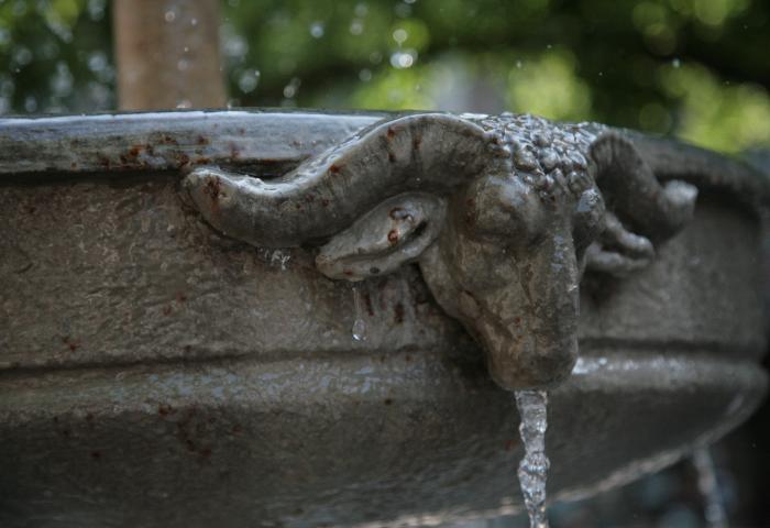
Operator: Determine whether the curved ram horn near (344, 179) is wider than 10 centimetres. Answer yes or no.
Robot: no
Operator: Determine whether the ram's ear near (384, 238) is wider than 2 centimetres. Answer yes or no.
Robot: yes
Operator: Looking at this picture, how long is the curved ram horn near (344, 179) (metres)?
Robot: 0.184 metres or so.
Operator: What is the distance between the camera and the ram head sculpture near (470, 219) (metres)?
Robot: That's 1.118 metres.
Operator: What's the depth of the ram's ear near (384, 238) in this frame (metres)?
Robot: It's roughly 1.112 metres from the lens.
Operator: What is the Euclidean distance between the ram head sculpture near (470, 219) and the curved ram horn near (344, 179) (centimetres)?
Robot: I'd say 8.4 centimetres.
